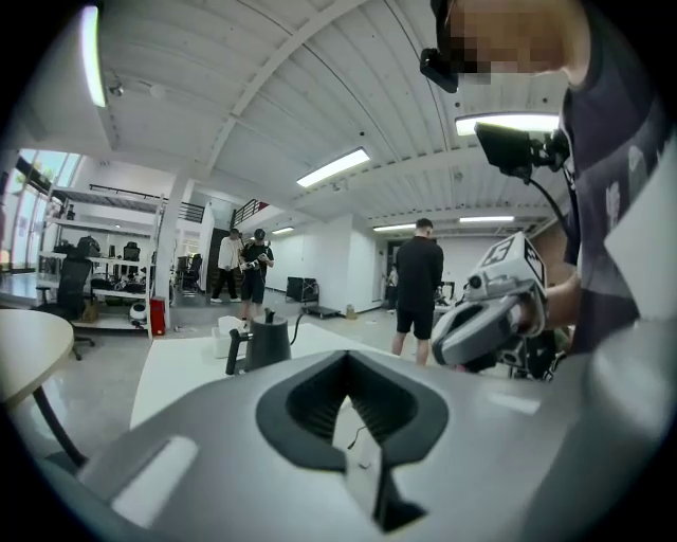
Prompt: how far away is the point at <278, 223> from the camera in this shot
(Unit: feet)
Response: As far as I can tell, the point at <278, 223> is 17.4 feet from the camera.

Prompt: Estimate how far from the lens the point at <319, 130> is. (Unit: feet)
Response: The estimated depth of the point at <319, 130> from the camera is 5.2 feet.

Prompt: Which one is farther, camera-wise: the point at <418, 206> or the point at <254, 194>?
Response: Between the point at <418, 206> and the point at <254, 194>, the one lying at greater depth is the point at <418, 206>.

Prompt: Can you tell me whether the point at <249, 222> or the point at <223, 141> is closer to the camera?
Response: Of the point at <249, 222> and the point at <223, 141>, the one in front from the camera's view is the point at <223, 141>.

